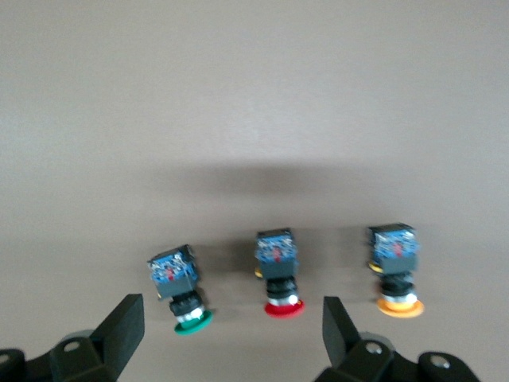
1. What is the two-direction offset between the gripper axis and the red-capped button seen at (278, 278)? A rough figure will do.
Right 33 mm, down 35 mm.
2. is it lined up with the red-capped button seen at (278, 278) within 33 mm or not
No.
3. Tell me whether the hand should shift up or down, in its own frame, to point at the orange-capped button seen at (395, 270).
Down.
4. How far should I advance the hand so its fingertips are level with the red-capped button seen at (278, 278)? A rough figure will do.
119 mm.
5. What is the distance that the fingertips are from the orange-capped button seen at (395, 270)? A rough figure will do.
177 mm.
